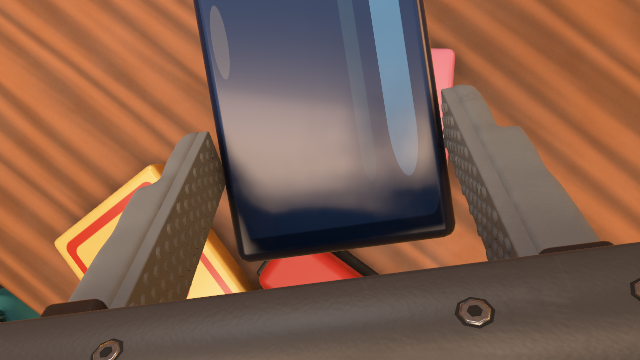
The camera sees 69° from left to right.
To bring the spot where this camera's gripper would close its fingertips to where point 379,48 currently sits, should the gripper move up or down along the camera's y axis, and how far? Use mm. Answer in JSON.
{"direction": "up", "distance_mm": 27}

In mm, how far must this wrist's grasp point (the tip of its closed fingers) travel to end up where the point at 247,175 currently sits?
29

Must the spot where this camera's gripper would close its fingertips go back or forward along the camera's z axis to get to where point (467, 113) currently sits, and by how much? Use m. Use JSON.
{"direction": "back", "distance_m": 0.028}

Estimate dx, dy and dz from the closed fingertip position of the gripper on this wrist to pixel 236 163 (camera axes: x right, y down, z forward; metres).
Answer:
(-0.030, 0.009, 0.001)

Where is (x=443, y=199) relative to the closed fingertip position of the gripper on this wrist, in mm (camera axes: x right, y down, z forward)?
(37, 20, -6)

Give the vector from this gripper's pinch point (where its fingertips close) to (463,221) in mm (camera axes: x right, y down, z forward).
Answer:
(127, 52, 264)

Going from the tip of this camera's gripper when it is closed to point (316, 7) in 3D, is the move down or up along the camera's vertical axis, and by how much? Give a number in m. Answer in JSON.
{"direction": "up", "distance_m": 0.040}

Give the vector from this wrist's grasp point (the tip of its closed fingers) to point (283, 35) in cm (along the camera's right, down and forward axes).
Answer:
(-1.4, -3.2, -0.5)

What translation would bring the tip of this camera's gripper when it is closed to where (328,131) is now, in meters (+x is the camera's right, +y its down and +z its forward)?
(0.000, -0.001, -0.004)

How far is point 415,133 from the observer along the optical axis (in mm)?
145

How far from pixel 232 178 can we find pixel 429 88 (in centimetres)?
7.0

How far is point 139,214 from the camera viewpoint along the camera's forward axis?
0.382 feet

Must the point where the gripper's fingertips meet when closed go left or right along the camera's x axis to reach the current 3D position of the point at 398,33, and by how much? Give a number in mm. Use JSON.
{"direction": "right", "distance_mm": 22}

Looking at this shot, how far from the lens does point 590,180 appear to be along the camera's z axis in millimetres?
399

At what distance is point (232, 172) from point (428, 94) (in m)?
0.07

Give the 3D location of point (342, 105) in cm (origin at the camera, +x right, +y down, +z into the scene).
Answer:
(0.7, -2.4, 14.7)

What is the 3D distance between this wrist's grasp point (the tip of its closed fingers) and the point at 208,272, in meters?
0.31

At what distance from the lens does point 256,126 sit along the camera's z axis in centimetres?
15.1

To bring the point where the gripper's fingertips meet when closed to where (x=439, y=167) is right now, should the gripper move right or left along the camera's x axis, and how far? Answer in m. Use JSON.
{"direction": "right", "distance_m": 0.035}

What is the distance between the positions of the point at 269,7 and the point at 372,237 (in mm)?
81
